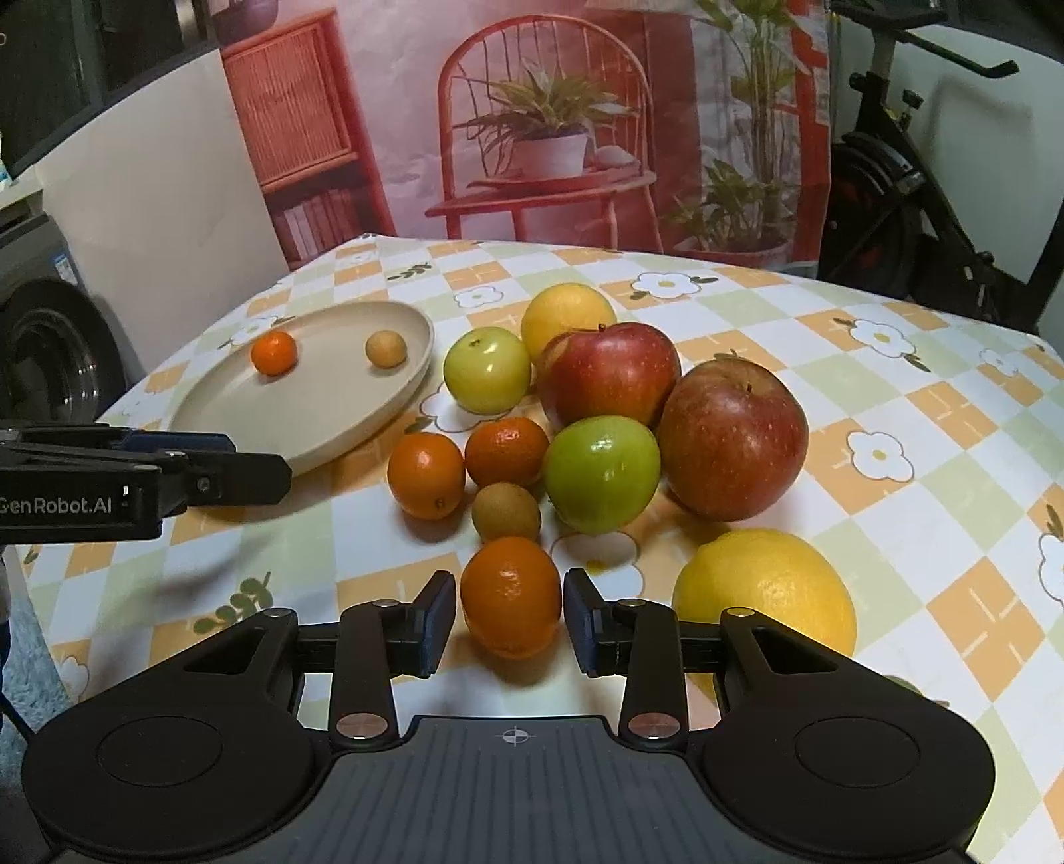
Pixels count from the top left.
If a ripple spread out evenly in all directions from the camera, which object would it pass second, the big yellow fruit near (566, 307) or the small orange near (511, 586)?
the big yellow fruit
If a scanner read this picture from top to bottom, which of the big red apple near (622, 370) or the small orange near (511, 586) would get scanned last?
the small orange
